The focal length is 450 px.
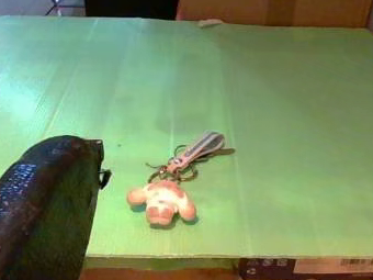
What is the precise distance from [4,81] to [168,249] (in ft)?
1.077

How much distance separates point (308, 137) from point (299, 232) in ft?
0.437

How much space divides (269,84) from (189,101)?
0.366ft

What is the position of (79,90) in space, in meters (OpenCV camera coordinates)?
(-0.125, -0.058, 0.532)

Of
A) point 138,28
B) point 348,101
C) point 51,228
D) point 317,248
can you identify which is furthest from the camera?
point 138,28

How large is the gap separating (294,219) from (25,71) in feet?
1.259

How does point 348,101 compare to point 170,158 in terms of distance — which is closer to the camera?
point 170,158

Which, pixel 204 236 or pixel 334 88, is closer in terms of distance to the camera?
pixel 204 236

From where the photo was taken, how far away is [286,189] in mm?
397

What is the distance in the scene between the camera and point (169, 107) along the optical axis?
502 mm

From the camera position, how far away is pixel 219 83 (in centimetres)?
55.2

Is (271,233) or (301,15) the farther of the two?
(301,15)

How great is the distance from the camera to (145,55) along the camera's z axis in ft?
1.997

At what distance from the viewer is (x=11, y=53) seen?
0.609 meters

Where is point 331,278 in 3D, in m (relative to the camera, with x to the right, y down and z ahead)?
(0.116, 0.111, 0.355)

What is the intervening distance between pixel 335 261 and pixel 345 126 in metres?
0.186

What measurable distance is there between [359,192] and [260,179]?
0.296ft

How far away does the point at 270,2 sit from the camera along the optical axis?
70.0cm

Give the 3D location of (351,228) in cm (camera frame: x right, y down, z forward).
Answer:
(13.7, 7.3, 36.3)

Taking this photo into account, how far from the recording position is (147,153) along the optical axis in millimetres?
433

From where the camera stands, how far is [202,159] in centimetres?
42.2

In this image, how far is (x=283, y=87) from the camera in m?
0.549

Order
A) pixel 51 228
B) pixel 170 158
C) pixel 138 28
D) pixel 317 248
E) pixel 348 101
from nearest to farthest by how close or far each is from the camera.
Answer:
pixel 51 228 < pixel 317 248 < pixel 170 158 < pixel 348 101 < pixel 138 28
